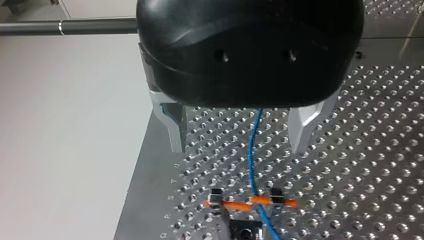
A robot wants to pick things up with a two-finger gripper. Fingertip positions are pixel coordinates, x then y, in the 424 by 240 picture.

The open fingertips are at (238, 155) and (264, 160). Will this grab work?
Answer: Yes

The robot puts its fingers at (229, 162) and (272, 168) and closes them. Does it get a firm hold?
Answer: Yes

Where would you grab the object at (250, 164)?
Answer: [[239, 153], [262, 155]]

